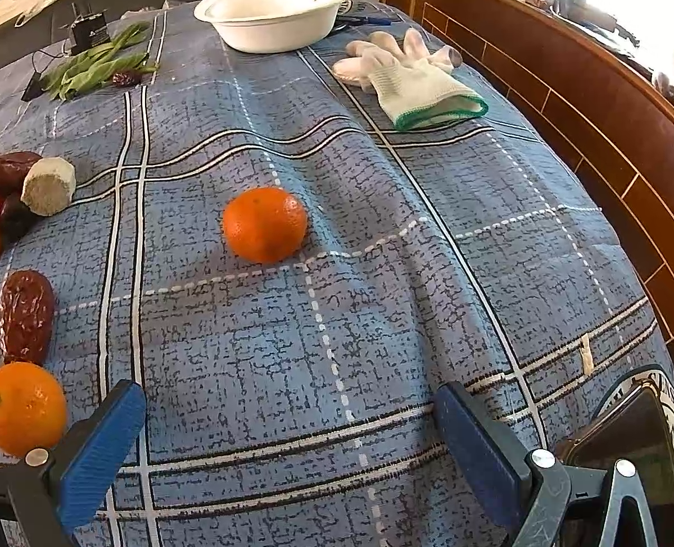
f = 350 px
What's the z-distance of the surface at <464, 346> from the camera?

Depth: 116 mm.

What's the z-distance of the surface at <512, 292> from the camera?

Depth: 138 mm.

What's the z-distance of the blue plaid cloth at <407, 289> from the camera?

Depth: 132 mm.

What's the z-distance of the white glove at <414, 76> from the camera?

Depth: 208 mm.

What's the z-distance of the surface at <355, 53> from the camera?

Depth: 261 mm.

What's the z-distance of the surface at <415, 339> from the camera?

Depth: 120 mm.

